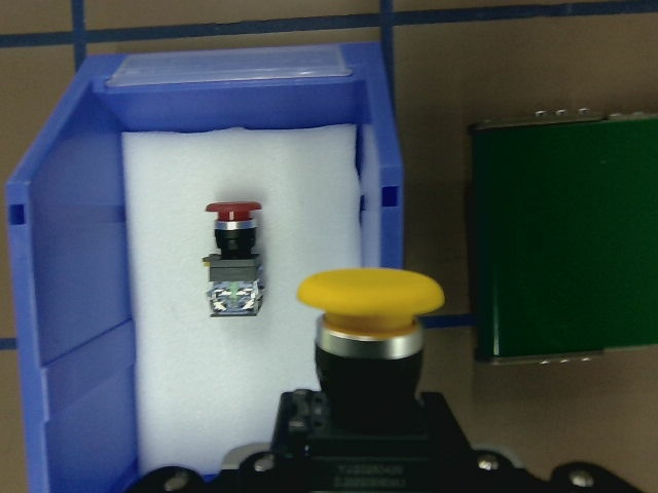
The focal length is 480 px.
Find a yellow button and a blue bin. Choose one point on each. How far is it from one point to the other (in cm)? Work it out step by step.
Yellow button: pixel (366, 300), depth ≈ 13.3 cm
Blue bin: pixel (65, 189), depth ≈ 27.9 cm
Difference across the image ≈ 17.3 cm
Depth difference = 27.9 − 13.3 = 14.6 cm
Total distance = √(difference across the image² + depth difference²) = √(17.3² + 14.6²) = 22.6 cm
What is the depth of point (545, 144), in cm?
31.0
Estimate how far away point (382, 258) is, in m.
0.247
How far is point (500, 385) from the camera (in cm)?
39.4
